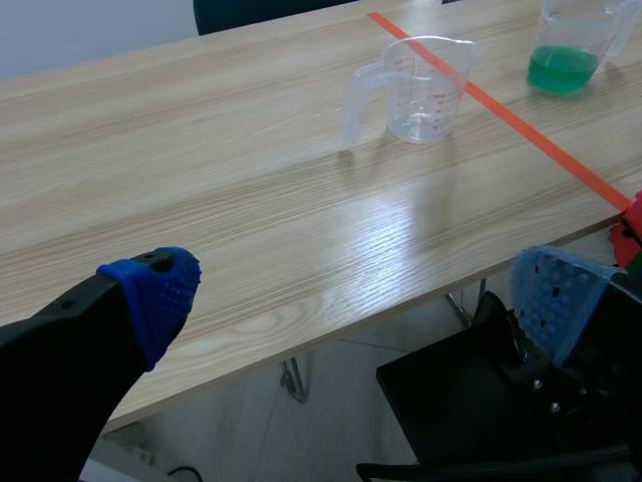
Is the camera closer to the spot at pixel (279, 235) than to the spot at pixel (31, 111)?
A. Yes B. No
A

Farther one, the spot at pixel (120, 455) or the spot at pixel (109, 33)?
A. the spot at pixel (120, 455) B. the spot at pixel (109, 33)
B

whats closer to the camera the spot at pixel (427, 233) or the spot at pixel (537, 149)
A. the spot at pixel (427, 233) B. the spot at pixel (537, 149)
A

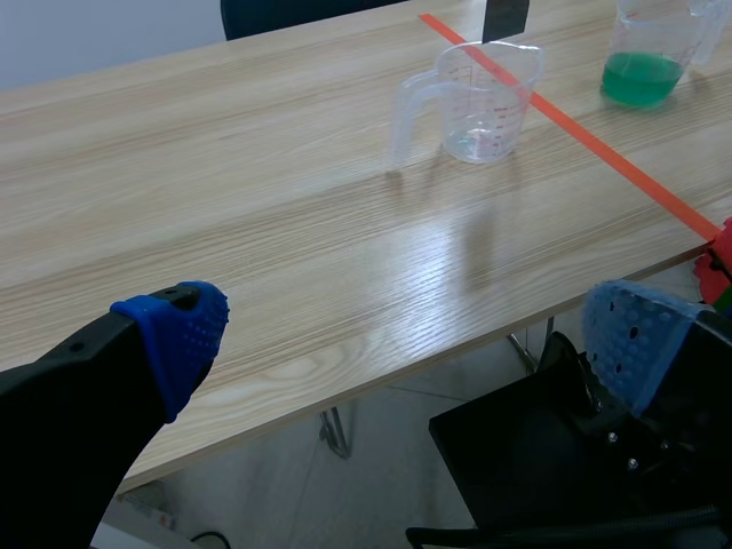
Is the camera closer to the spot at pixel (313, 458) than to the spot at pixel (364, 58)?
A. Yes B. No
B

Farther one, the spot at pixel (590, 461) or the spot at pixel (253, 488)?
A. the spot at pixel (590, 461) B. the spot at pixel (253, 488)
B

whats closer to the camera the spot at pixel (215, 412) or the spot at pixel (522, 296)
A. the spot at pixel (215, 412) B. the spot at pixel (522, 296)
A

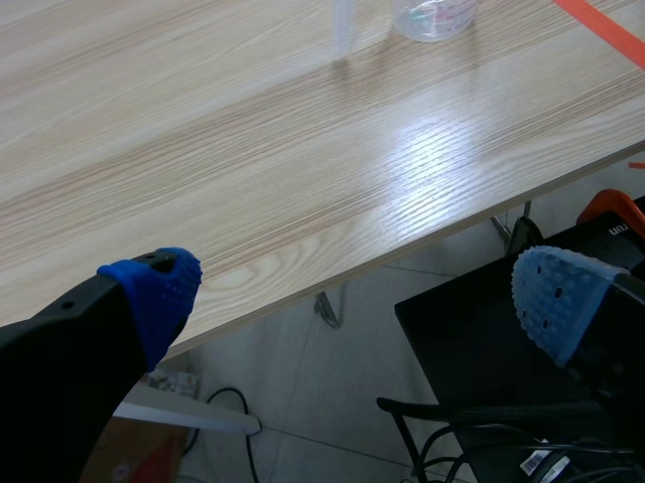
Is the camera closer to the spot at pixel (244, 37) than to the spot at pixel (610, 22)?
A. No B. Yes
A

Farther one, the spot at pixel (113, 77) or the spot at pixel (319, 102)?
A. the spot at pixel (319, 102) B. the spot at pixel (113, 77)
B

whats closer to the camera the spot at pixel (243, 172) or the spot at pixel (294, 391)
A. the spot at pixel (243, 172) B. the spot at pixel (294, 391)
A

